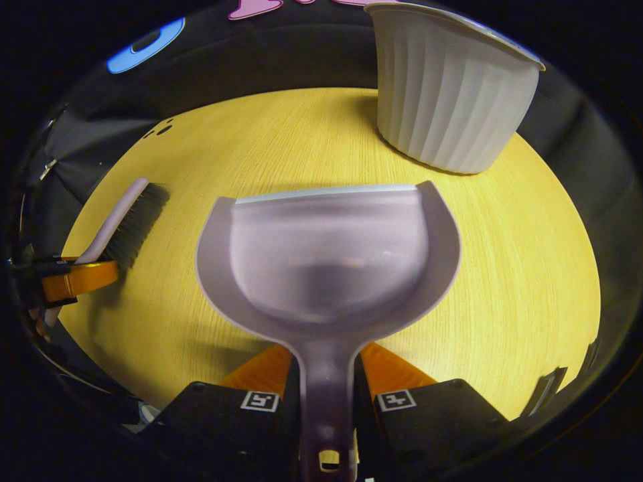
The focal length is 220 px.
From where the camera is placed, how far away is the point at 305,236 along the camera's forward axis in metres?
0.175

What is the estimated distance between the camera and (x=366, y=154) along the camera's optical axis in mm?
272

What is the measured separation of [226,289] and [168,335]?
0.414 ft

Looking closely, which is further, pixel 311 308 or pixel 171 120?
pixel 171 120

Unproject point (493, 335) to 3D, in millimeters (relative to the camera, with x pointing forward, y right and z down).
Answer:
(142, 172, 105)

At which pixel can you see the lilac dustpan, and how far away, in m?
[327, 261], 0.166 m

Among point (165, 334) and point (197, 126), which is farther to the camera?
point (197, 126)

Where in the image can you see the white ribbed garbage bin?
[451, 100]

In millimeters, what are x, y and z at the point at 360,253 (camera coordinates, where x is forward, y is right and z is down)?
(166, 30, 11)

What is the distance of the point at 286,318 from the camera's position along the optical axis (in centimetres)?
14.6

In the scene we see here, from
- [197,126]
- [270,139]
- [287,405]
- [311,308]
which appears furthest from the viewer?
[197,126]

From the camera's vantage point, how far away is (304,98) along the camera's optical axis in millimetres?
390

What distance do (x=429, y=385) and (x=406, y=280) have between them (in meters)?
0.096

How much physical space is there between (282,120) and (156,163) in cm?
30.2

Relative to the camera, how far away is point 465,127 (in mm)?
154

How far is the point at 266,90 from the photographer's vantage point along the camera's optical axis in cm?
41.8

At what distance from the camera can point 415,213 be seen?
0.544 ft

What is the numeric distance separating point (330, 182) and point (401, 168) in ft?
0.322

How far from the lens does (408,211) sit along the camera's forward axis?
16.7 centimetres
